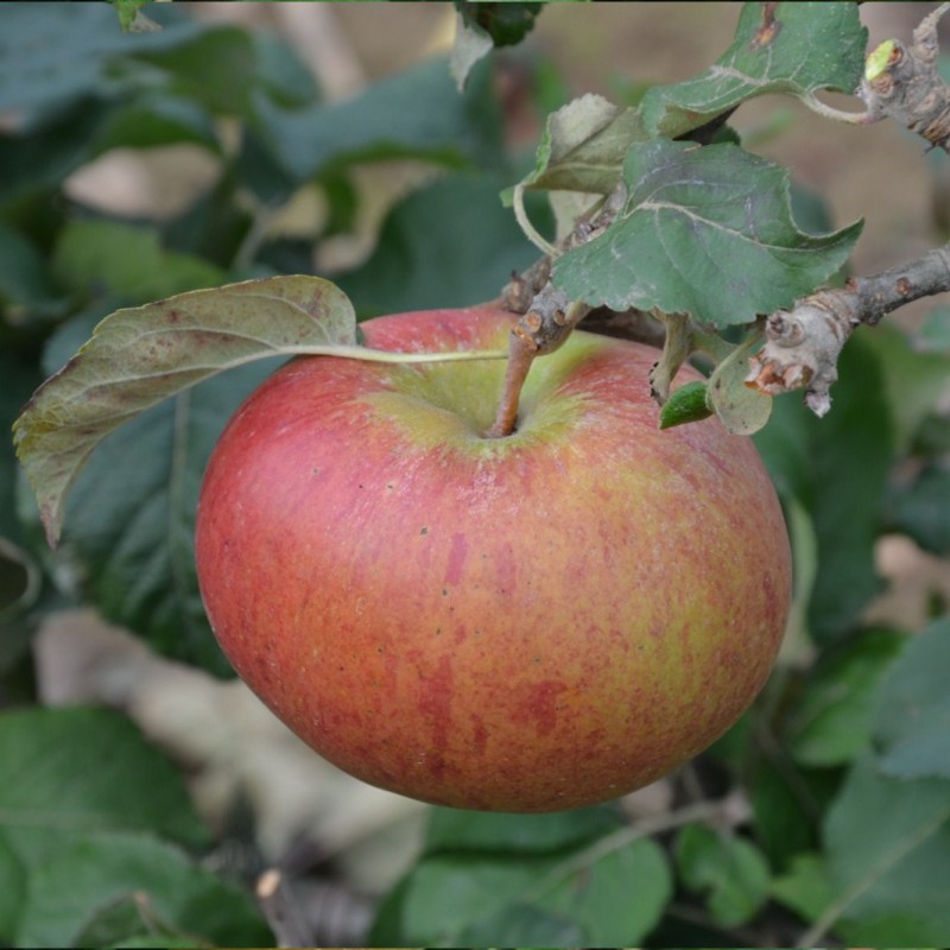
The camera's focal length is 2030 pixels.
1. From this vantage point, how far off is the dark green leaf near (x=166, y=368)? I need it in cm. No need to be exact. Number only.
29
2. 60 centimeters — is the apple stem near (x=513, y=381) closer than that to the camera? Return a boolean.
True
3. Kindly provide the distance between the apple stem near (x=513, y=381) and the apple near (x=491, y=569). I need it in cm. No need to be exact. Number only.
3
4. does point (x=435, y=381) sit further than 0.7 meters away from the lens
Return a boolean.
False
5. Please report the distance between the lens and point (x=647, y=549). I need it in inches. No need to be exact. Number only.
11
